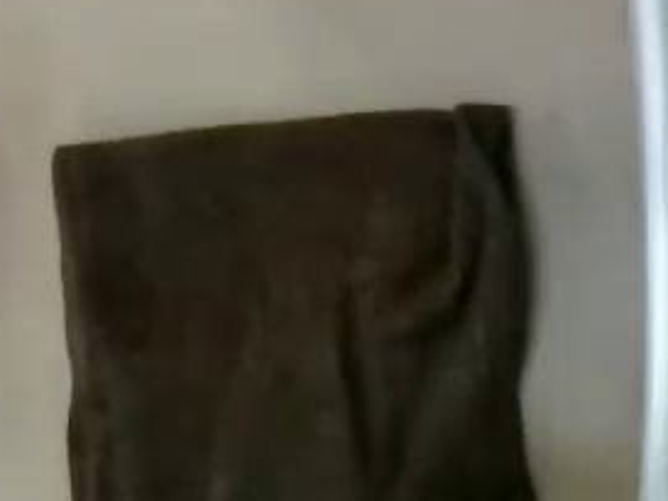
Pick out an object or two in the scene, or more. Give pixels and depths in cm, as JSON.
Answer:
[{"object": "cloth", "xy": [289, 392], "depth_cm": 25.5}]

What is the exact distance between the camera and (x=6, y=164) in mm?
327

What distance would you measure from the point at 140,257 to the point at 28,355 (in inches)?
3.07

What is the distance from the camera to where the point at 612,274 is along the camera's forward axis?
0.22 m

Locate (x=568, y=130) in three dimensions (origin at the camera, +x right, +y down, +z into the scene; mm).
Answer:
(62, -32, 228)

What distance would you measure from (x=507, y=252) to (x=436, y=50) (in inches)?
2.43

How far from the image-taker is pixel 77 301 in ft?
0.97

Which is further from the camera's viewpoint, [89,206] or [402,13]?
[89,206]

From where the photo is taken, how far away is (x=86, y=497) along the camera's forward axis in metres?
0.30

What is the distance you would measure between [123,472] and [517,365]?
0.451 ft

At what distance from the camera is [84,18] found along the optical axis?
30.7 centimetres

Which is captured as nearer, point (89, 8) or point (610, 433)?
point (610, 433)

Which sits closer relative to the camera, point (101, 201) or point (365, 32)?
point (365, 32)

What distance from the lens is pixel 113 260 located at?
0.29 m

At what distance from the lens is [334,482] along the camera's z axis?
0.25 metres

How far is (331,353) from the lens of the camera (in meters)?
0.25

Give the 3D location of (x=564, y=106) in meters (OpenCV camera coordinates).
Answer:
(0.060, -0.038, 0.228)

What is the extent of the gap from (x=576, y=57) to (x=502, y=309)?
69 mm
